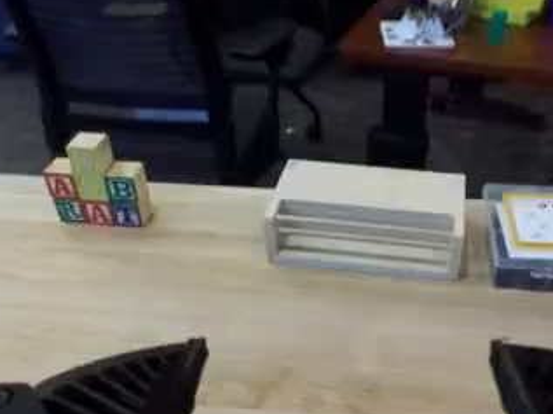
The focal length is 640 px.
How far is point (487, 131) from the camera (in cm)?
285.6
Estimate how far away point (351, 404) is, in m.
0.486
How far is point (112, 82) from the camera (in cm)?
150.4
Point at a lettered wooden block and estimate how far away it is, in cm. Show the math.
Location: (88, 147)
Edges: (89, 133), (89, 200)
Size in the image = 200 - 133 = 67 px
Real size ~ 6.5 cm
Distance = focal length * real size / size in the image = 640 * 6.5 / 67 = 62.1 cm
